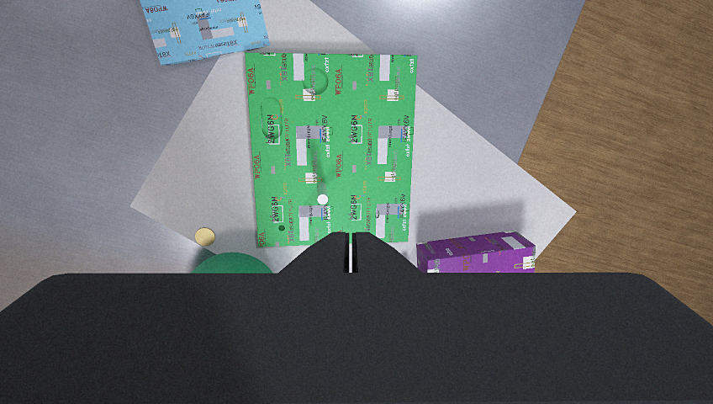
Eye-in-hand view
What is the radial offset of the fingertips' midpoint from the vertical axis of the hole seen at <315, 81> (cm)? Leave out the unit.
6.2
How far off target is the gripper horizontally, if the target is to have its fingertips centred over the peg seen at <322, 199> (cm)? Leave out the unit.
3.9
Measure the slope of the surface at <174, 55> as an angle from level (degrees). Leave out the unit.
11
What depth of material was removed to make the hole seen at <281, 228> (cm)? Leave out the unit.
0.6
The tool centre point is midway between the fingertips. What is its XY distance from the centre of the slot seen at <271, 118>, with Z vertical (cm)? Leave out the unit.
5.9
